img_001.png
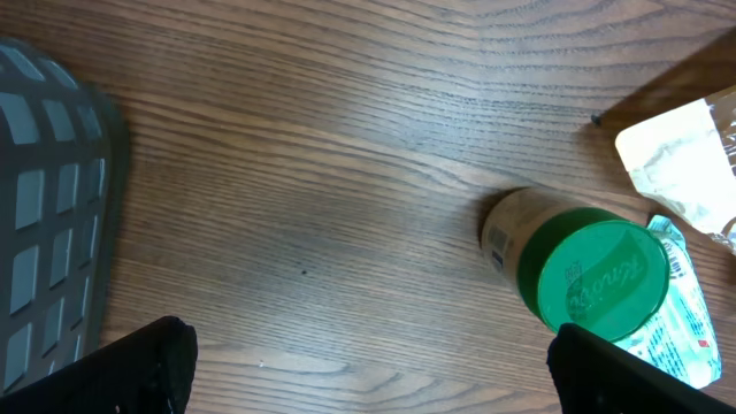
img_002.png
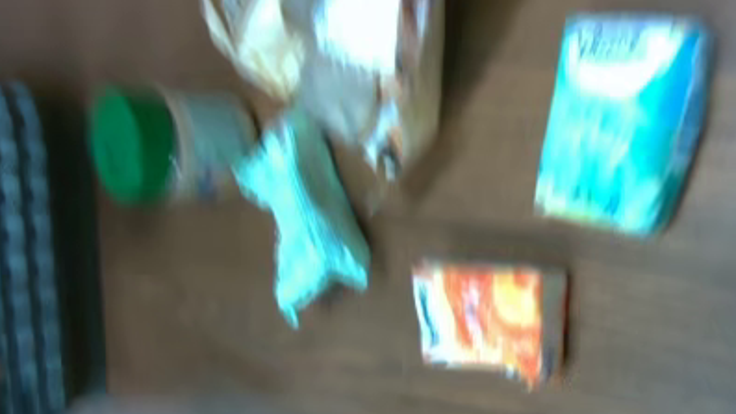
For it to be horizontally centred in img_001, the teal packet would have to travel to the left.
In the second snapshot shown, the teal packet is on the right.
